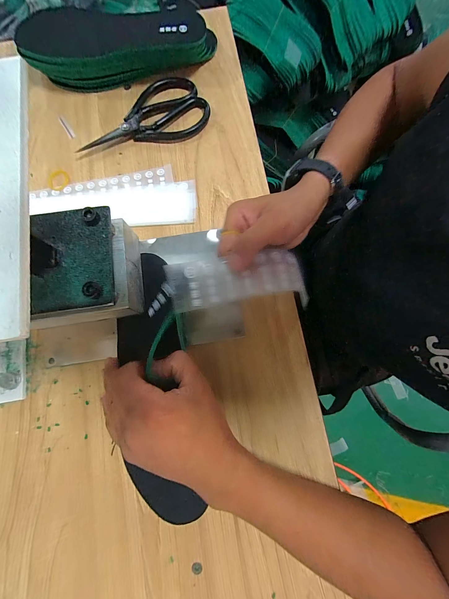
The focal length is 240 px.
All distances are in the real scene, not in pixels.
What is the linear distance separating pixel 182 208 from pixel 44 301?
20.8 centimetres

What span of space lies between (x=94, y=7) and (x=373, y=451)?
272.3 centimetres

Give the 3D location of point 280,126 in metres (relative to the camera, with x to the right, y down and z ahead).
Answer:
(0.179, -0.556, 0.772)

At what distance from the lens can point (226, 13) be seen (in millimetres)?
386

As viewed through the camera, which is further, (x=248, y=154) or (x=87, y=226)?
(x=248, y=154)

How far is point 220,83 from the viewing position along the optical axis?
36.5 cm

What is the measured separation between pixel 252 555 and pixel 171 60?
2.092ft

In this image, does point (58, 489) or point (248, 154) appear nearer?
point (58, 489)

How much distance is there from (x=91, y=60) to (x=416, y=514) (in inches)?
64.15

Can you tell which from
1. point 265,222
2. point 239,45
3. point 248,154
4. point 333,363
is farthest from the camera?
point 239,45

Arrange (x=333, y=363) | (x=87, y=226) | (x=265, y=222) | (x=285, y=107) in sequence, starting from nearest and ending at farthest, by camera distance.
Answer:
(x=87, y=226) < (x=265, y=222) < (x=333, y=363) < (x=285, y=107)

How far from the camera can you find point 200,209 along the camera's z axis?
12.62 inches

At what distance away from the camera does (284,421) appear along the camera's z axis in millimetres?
274

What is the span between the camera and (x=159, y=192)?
326mm

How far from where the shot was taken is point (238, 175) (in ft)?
1.092

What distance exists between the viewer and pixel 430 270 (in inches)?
13.59

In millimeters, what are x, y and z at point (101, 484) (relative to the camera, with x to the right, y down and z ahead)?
(-133, 200, 261)

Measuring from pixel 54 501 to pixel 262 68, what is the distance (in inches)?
36.00

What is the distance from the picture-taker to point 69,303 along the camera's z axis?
6.61 inches

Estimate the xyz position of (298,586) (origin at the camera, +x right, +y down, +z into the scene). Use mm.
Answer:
(76, 293, 245)

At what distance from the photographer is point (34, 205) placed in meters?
0.327

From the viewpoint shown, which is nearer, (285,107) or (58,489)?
(58,489)

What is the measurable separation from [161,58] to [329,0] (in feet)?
1.767
